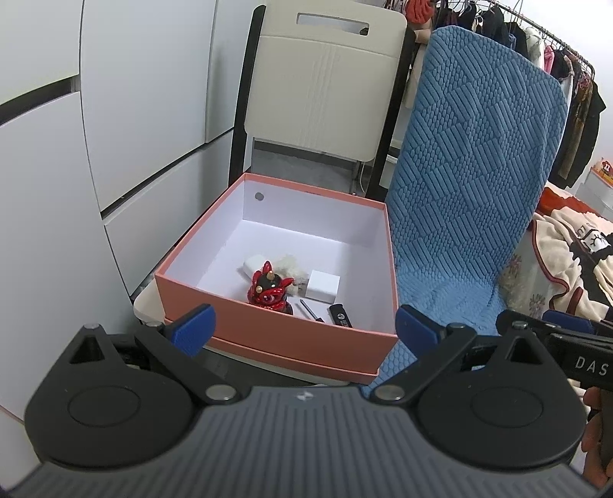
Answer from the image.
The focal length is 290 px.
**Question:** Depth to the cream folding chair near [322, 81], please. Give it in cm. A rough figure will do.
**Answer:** 52

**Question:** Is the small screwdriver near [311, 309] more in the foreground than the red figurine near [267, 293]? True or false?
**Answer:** false

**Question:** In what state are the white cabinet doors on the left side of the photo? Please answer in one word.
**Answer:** Shut

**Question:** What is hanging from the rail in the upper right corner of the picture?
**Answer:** Various garments are hanging from the rail.

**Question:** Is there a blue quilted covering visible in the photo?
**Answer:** Yes, a blue quilted covering is visible.

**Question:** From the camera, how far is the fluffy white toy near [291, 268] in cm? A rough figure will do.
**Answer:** 48

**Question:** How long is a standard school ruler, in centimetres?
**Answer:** About 30 centimetres

